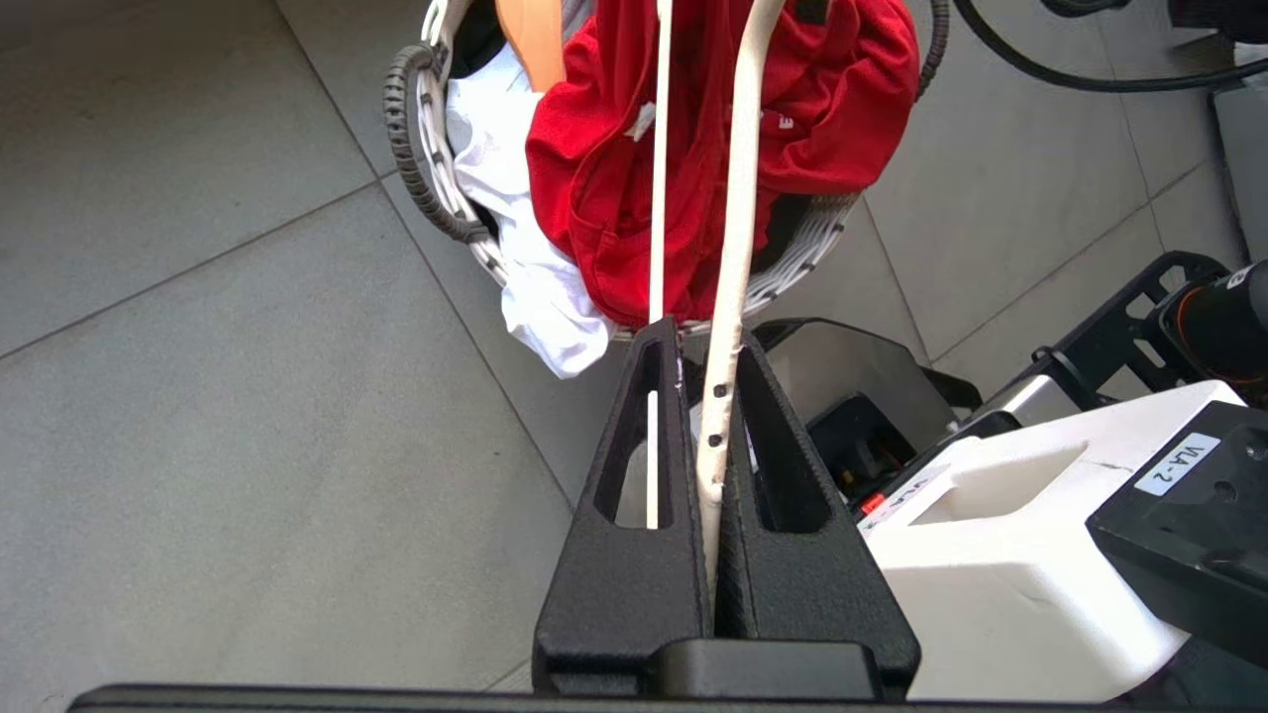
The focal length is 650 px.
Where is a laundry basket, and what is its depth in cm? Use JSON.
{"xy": [416, 60], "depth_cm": 40.5}
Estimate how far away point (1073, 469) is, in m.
0.321
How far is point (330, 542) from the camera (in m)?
0.751
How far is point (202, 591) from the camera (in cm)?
70.7
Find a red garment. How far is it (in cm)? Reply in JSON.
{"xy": [843, 62], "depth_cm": 49.2}
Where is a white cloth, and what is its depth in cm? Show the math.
Location: (557, 320)
Opposite edges: (477, 71), (574, 375)
Span in pixels = √((574 - 477)² + (375 - 71)²) = 319 px
Actual span ≈ 23.7 cm
Depth = focal length · actual span / span in pixels = 650 · 23.7 / 319 = 48.3 cm
